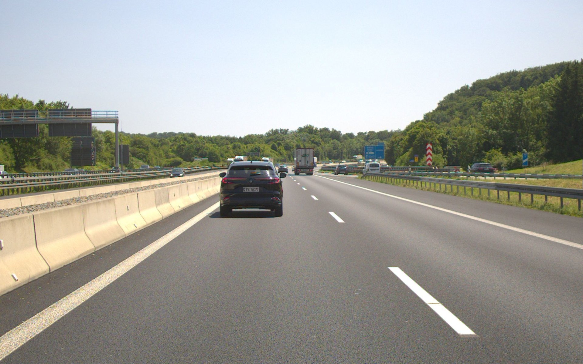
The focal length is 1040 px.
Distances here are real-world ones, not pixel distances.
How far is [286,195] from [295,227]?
13.1ft

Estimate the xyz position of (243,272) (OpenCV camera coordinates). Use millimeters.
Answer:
(-636, 1282, 14298)

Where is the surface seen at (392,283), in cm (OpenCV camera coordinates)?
(129, 131, 1304)

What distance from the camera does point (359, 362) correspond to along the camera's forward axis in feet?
25.7

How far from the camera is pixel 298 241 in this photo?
779 inches

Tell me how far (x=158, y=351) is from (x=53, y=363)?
89 centimetres

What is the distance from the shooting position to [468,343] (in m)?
8.84

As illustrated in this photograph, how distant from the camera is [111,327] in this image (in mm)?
9583

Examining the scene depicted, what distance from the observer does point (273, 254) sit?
17008 mm

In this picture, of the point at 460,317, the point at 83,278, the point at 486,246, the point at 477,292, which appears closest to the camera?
the point at 460,317

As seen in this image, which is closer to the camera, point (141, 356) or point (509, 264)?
point (141, 356)

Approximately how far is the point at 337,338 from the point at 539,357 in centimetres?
178

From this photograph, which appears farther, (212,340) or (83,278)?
(83,278)

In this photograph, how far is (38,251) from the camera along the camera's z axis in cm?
1384

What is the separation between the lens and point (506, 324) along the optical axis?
32.1 feet

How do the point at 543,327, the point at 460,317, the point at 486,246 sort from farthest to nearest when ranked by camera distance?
the point at 486,246 → the point at 460,317 → the point at 543,327

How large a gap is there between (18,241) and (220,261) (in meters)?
3.88

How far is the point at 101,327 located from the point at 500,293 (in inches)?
191

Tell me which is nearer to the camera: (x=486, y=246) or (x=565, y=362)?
(x=565, y=362)

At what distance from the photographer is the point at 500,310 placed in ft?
35.2

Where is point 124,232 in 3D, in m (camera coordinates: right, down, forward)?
(-3.19, 1.05, 20.14)

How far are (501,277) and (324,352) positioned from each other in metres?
5.85

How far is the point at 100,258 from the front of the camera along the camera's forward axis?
16.2m
